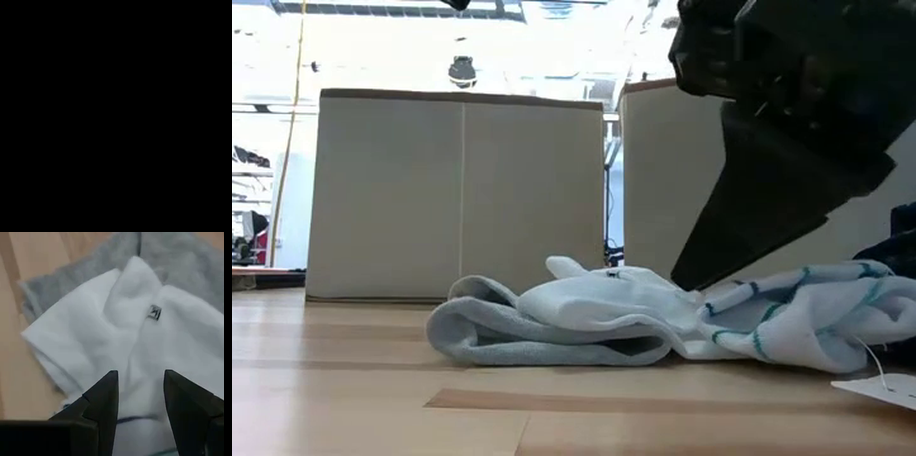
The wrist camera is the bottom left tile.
* **depth at the spot at pixel x=102, y=271 (centimeters):** 15.0
* **depth at the white garment located at x=168, y=337 (centimeters):** 12.4
* **depth at the spot at pixel x=218, y=264 (centimeters):** 14.3
* **depth at the spot at pixel x=141, y=341 (centimeters):** 12.4
* **depth at the spot at pixel x=102, y=392 (centimeters):** 7.8
* **depth at the spot at pixel x=180, y=420 (centimeters):** 8.1
* **measured depth of the spot at pixel x=158, y=283 (centimeters):** 13.8
